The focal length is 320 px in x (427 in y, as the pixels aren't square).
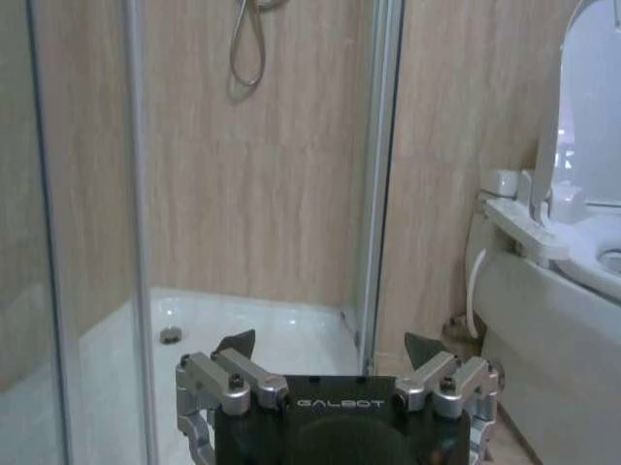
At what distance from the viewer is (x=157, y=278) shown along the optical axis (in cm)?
118.1

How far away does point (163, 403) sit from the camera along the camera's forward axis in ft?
2.58

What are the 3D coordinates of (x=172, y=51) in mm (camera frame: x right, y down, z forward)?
(-502, -475, 1091)

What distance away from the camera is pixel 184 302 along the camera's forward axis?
45.64 inches

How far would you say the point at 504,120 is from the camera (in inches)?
43.98

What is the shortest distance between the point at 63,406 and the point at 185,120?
0.85 metres

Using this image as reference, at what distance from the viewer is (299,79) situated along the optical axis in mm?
1103

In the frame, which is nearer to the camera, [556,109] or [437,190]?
[556,109]

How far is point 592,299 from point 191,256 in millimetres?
1172

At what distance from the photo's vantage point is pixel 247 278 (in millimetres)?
1195

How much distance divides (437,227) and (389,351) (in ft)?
1.30

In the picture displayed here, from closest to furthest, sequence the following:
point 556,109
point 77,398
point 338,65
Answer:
point 77,398, point 556,109, point 338,65

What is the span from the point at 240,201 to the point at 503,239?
2.838ft

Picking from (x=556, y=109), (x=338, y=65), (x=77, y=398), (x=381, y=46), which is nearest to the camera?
(x=77, y=398)

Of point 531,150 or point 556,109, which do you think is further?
point 531,150

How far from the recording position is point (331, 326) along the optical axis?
112.2 centimetres

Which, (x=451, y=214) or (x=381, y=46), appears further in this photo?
(x=451, y=214)

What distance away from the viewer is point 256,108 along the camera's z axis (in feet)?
3.66

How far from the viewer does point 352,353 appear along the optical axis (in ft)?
3.32

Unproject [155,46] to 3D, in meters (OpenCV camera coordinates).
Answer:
(-0.559, -0.490, 1.089)

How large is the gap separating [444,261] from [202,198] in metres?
0.91

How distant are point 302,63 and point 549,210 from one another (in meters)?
0.82

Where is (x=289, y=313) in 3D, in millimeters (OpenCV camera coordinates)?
(-102, 217, 1168)
